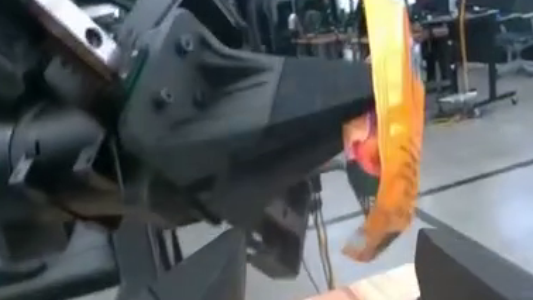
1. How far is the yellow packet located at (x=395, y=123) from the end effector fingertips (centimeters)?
The gap is 4.0 cm.
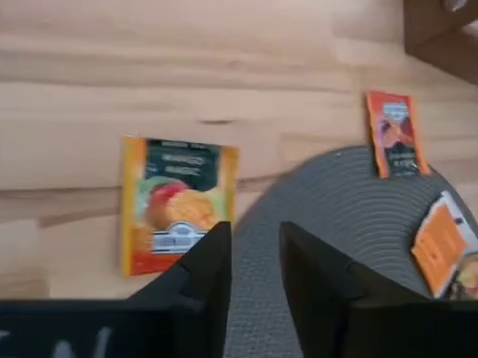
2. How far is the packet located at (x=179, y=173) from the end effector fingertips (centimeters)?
The gap is 8.8 cm.
